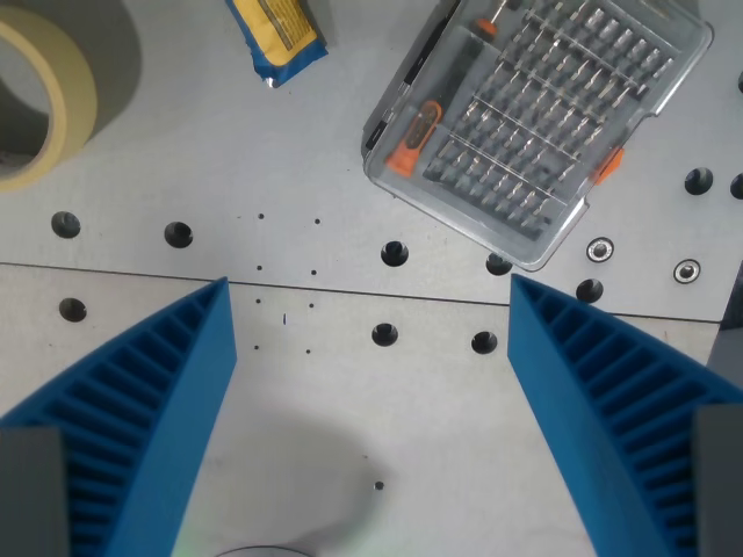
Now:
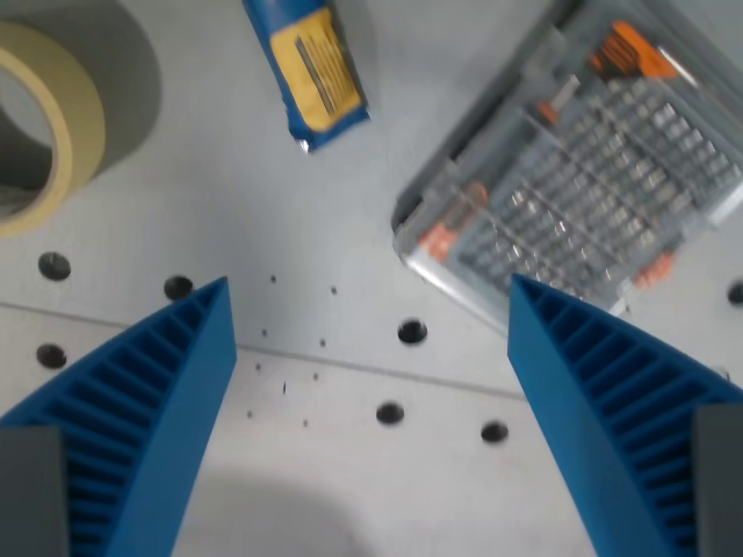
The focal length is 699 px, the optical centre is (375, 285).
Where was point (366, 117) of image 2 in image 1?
[324, 51]
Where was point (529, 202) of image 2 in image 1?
[483, 114]
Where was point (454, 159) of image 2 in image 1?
[408, 81]
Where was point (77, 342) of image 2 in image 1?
[93, 295]
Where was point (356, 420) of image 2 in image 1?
[355, 344]
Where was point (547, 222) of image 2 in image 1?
[502, 131]
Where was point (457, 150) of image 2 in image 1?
[410, 72]
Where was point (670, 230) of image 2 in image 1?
[617, 124]
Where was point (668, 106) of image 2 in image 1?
[598, 10]
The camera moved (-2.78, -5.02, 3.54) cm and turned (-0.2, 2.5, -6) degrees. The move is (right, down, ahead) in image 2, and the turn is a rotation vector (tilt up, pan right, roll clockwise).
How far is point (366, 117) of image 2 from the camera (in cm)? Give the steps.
Match in image 1: (324, 51)
Lens distortion: small
Corrected for the turn = (324, 51) rotated by (0.2, -2.5, 6) degrees = (318, 42)
Parallax in y = 42 - 117 = -75 px
Pixels from centre = 42 - 285 = -243 px
Depth = (focal length · move down - pixels from centre · move ahead) / parallax = (699 · (-5.02) - (-243) · 3.54) / (-75) = (-3508.98 - (-860.22)) / (-75) = -2648.76 / (-75) = 35.3 cm
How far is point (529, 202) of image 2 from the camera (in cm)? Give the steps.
Match in image 1: (483, 114)
Lens distortion: small
Corrected for the turn = (483, 114) rotated by (0.2, -2.5, 6) degrees = (469, 123)
Parallax in y = 123 - 202 = -79 px
Pixels from centre = 123 - 285 = -162 px
Depth = (focal length · move down - pixels from centre · move ahead) / parallax = (699 · (-5.02) - (-162) · 3.54) / (-79) = (-3508.98 - (-573.48)) / (-79) = -2935.5 / (-79) = 37.2 cm
